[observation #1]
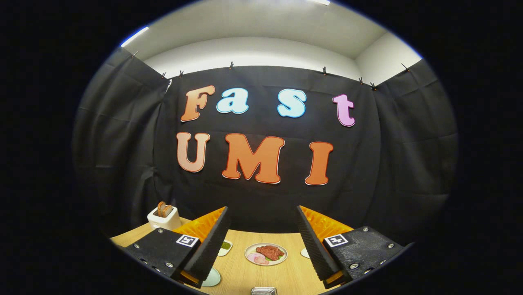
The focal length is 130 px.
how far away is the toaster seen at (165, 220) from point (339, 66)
1862 millimeters
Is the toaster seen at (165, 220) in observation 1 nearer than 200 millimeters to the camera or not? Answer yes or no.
No
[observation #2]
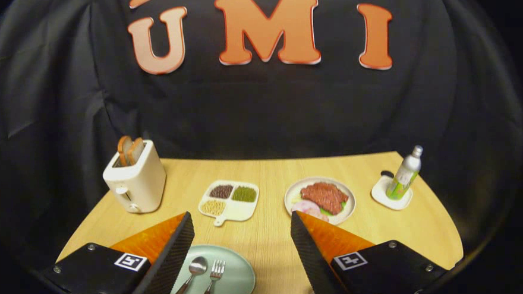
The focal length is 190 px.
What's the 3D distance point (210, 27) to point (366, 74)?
606 millimeters
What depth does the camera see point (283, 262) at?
354 millimeters
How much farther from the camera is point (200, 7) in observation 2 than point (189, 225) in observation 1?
412 millimeters
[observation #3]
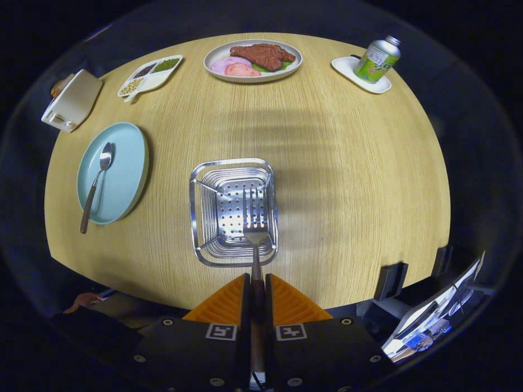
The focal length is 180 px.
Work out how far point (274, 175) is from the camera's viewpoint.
257 millimeters
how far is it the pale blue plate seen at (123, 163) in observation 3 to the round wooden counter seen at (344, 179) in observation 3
372 millimeters
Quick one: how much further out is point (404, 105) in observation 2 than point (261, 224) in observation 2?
192 millimeters
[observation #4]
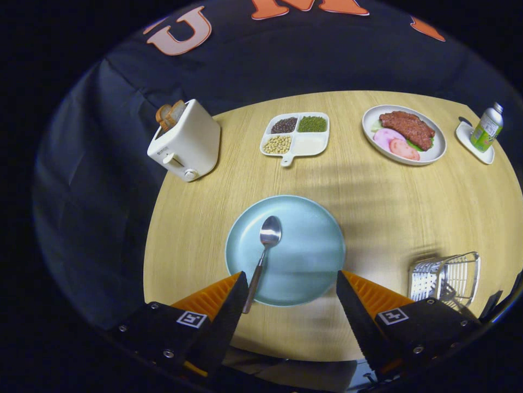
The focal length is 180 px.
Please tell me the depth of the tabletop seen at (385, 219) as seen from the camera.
244 millimeters
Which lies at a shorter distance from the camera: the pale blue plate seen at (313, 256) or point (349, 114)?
The pale blue plate seen at (313, 256)
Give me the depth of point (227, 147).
495 millimeters
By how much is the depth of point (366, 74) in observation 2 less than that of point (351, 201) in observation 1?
160 millimeters
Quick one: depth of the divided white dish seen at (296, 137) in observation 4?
387 millimeters
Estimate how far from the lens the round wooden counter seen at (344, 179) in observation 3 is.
252 millimeters
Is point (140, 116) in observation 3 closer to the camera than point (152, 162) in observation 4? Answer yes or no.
Yes
